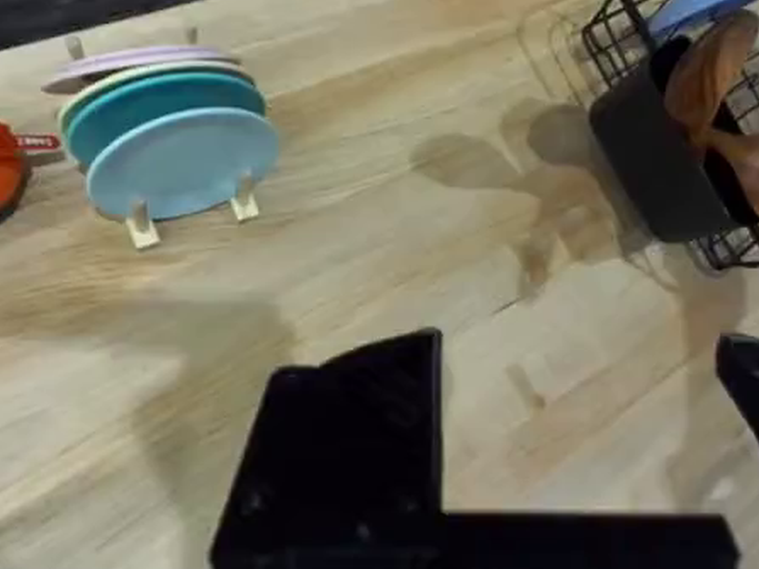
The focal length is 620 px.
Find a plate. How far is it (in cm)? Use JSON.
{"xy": [174, 163], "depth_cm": 36.4}
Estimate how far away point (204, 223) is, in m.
0.438
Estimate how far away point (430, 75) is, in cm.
52.9
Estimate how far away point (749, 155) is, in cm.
42.0
